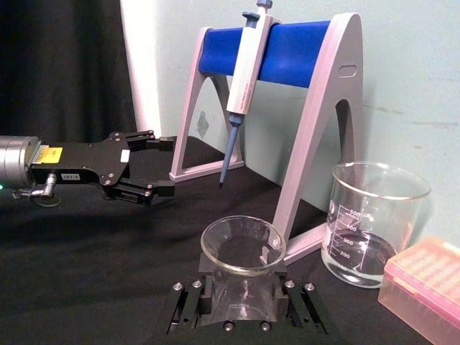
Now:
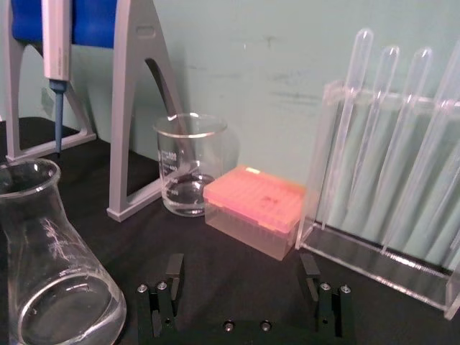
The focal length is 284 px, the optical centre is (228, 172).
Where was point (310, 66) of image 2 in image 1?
out of view
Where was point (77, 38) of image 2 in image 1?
[264, 74]
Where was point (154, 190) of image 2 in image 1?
[314, 240]
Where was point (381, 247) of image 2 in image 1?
out of view
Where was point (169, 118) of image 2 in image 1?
[346, 165]
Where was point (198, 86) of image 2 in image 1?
[383, 131]
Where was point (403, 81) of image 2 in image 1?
out of view
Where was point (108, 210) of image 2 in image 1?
hidden
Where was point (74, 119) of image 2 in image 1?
[225, 143]
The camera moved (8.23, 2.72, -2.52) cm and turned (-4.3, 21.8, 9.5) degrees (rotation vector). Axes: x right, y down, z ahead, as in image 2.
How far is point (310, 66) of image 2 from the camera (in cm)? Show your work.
Match in image 1: out of view, so can't triangulate
Depth by eye ≈ 31.3 cm
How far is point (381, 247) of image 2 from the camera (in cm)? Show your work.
Match in image 1: out of view, so can't triangulate
Depth by eye ≈ 33.5 cm
